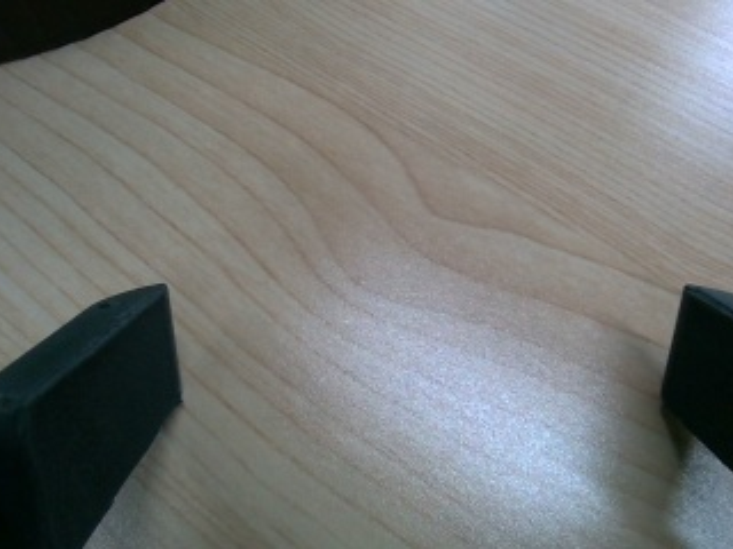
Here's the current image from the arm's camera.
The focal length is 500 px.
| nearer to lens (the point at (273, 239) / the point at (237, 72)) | The point at (273, 239) |
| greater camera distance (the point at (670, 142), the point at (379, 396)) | The point at (670, 142) |
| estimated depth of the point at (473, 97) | 5.2 inches |
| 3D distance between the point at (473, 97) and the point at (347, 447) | 3.7 inches |
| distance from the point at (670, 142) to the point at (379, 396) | 3.8 inches |
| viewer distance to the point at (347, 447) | 3.8 inches |
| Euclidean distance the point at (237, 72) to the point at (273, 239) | 2.1 inches |
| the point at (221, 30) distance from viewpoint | 5.7 inches |
